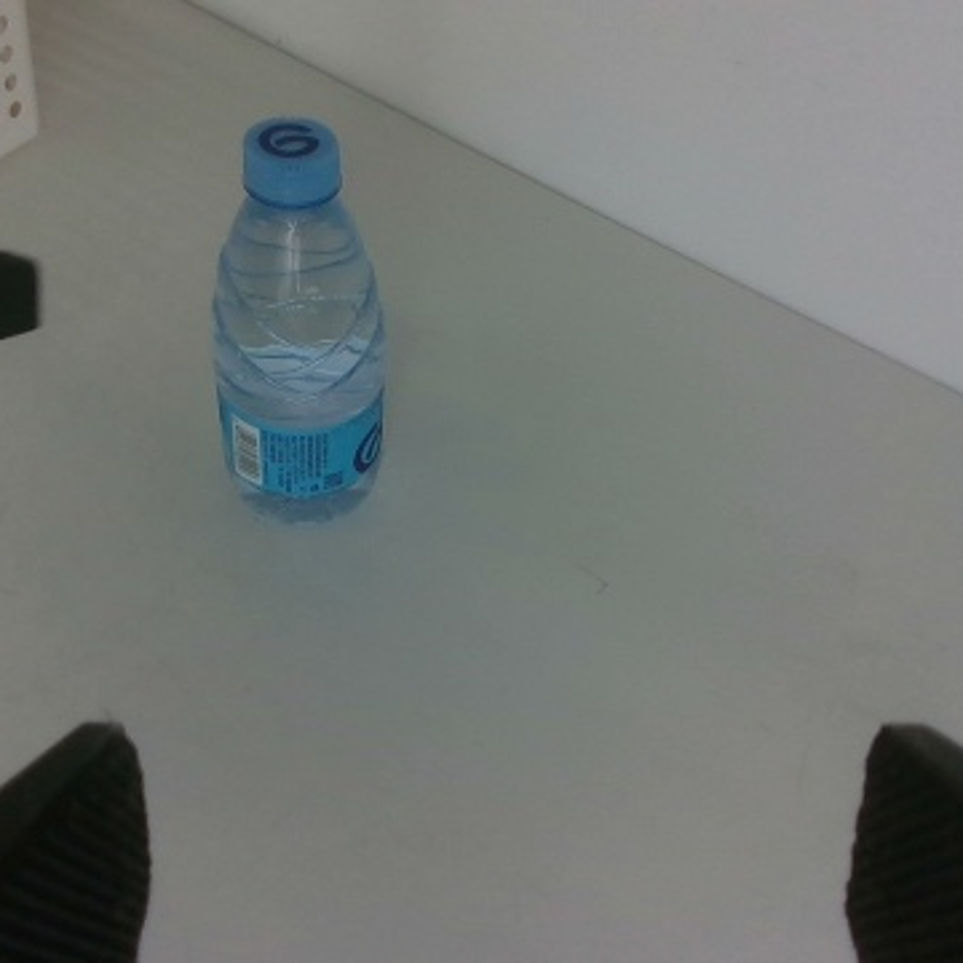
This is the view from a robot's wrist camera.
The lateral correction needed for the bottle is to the left.
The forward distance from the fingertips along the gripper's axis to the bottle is 312 millimeters.
